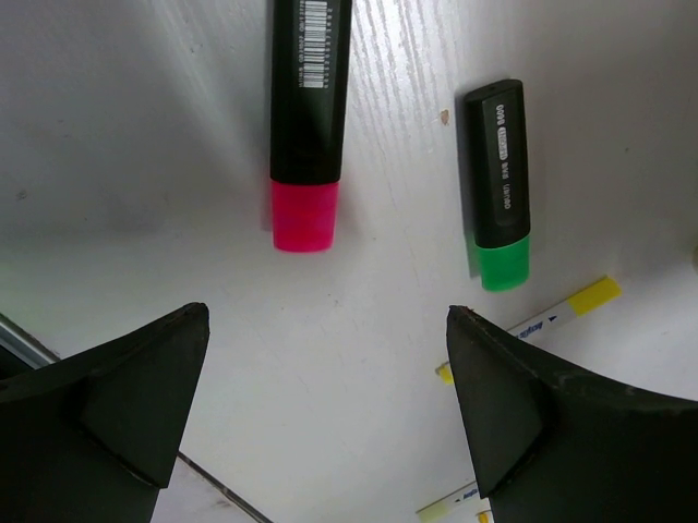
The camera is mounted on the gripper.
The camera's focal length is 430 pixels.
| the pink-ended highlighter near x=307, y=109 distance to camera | 0.15 m |
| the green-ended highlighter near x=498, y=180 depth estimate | 0.18 m |
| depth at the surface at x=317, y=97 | 0.15 m |
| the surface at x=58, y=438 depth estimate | 0.07 m |
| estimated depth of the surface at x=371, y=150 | 0.18 m |
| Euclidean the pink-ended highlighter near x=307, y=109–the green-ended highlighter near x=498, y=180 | 0.09 m |
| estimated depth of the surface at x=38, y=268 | 0.18 m |
